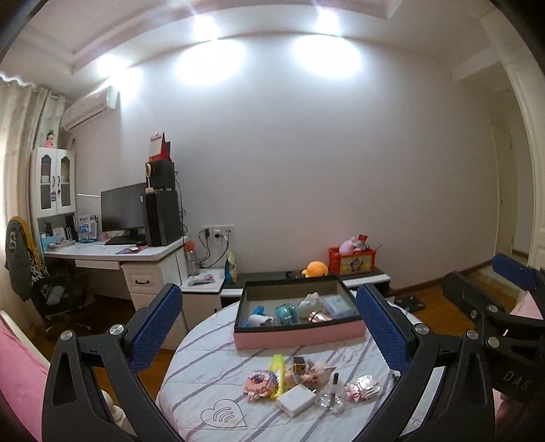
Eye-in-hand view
- Determine the distance from the surface at (107,133) to the surface at (271,388).
1) 4471 mm
2) 2289 mm
- 2)
- Need to know if the surface at (107,133) is further from the camera than the surface at (176,373).
1) No
2) Yes
- 2)
- How much further away from here is the surface at (238,244) than the surface at (184,393)?
1) 1347 mm
2) 2963 mm
3) 1997 mm
4) 4395 mm
- 1)
- Is the surface at (278,337) or is the surface at (322,137) the farther one from the camera?
1) the surface at (278,337)
2) the surface at (322,137)
- 2)
- Report the depth value at the surface at (271,388).
1) 247 mm
2) 134 mm
3) 40 mm
4) 73 mm
- 1)
